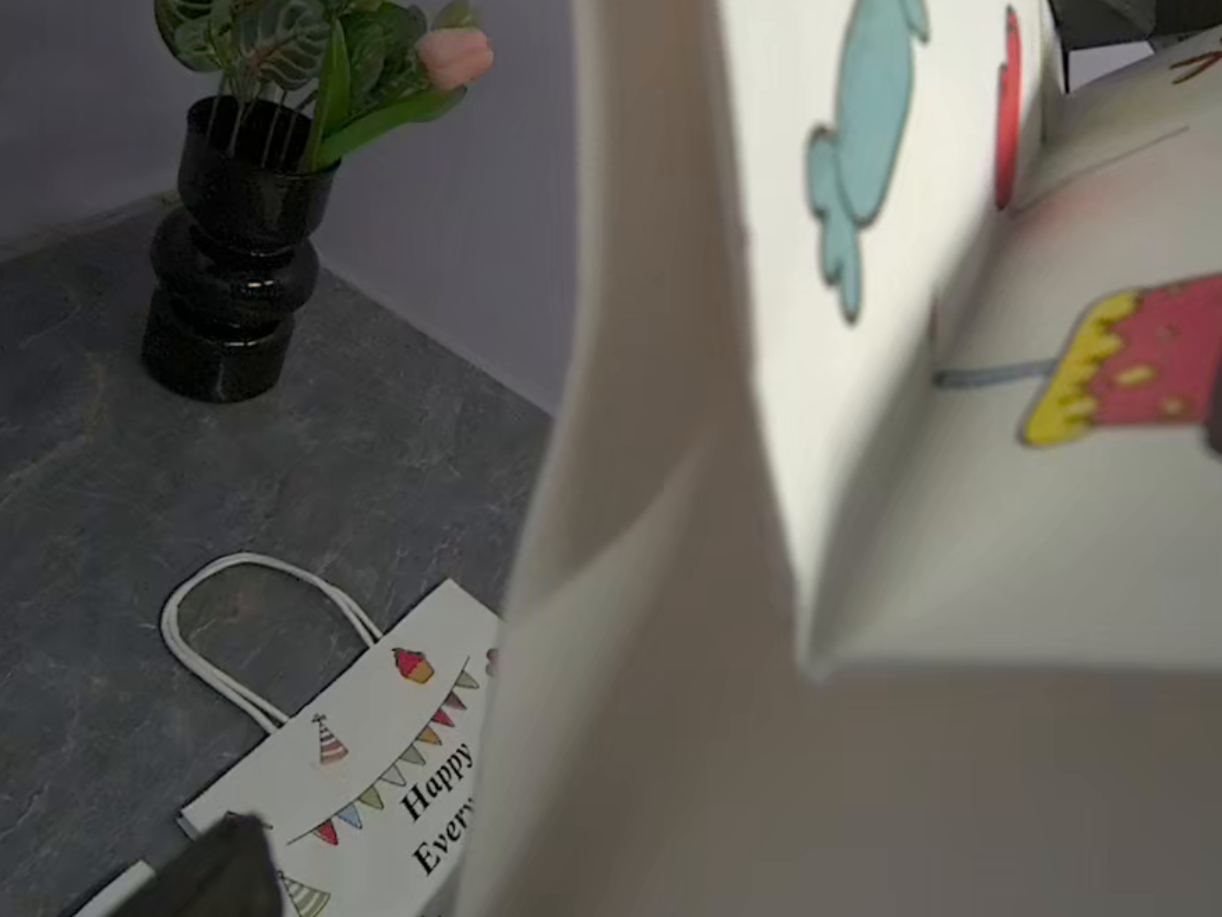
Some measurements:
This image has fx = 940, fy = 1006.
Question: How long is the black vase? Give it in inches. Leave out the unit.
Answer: 7.6

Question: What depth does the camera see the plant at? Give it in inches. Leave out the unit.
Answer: 22.5

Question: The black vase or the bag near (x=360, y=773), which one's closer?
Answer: bag

